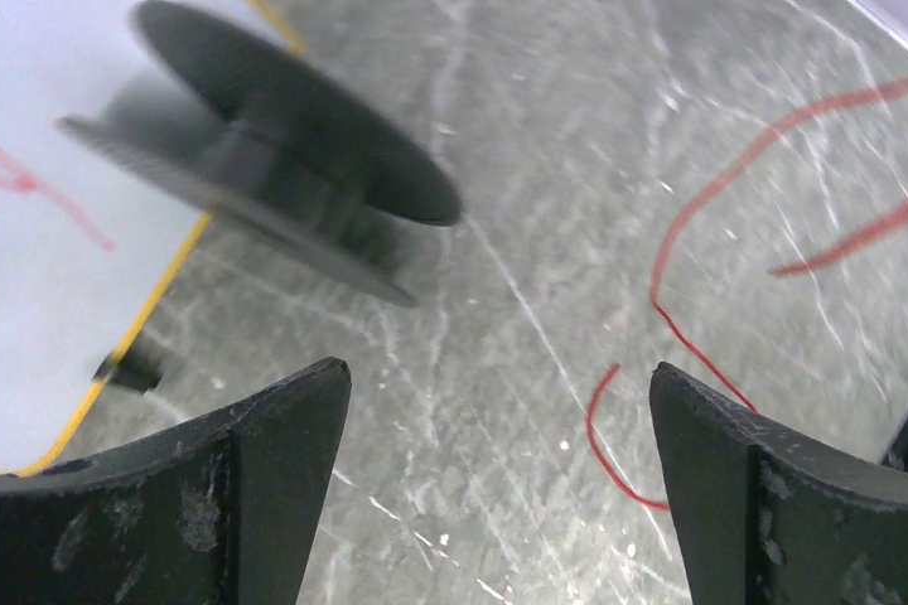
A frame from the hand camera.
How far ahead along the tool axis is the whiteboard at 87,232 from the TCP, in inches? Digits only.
6.1
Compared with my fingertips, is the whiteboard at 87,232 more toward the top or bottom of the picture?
top
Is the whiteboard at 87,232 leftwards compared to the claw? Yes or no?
yes
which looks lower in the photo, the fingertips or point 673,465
point 673,465
